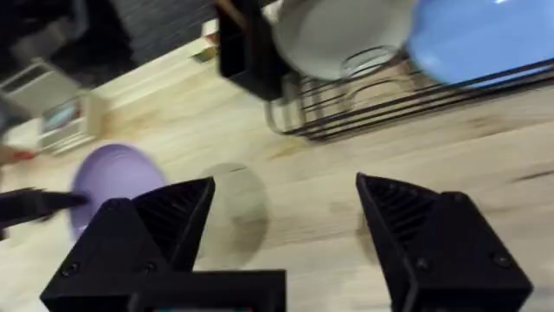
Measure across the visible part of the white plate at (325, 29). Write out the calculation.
Actual size ≈ 17.4 cm
Edge pixels: (274, 39), (405, 39)
Size in the image = 405 − 274 = 131 px
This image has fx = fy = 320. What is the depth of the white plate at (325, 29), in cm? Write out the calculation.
Distance = focal length × actual size / size in the image = 320 × 17.4 / 131 = 42.5 cm
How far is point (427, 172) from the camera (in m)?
0.41
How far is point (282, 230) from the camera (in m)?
0.48
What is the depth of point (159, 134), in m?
0.65
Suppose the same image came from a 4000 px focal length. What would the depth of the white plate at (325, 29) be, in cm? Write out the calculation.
Distance = focal length × actual size / size in the image = 4000 × 17.4 / 131 = 531.3 cm
